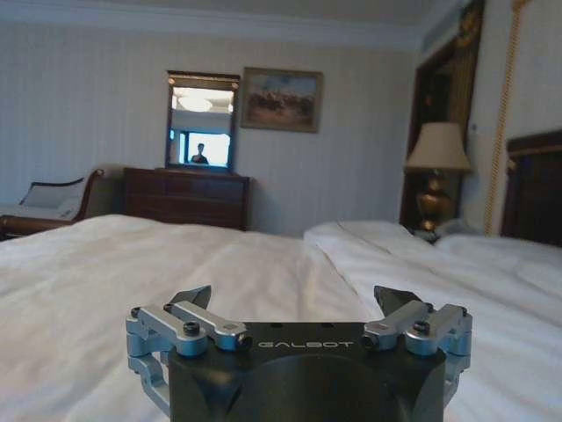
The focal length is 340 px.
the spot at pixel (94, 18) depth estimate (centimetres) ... 346
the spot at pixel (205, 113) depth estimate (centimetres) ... 353
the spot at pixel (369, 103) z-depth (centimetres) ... 354
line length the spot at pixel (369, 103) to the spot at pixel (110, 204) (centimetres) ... 275
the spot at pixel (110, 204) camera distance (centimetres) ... 325
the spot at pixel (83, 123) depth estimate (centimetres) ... 358
